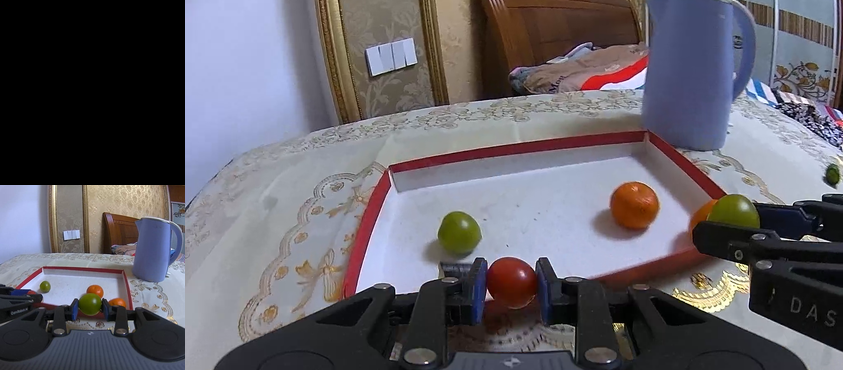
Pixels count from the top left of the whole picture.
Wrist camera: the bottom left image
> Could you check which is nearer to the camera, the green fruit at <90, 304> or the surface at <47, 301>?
The nearer one is the green fruit at <90, 304>.
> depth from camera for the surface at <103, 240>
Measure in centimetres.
The surface at <103, 240> sits about 128.2 cm away.
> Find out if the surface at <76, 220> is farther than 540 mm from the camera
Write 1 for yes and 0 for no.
1
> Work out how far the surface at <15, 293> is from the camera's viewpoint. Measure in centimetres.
The surface at <15, 293> sits about 16.5 cm away.
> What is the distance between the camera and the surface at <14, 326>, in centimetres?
The surface at <14, 326> sits about 5.0 cm away.
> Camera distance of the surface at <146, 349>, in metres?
Looks like 0.039 m.
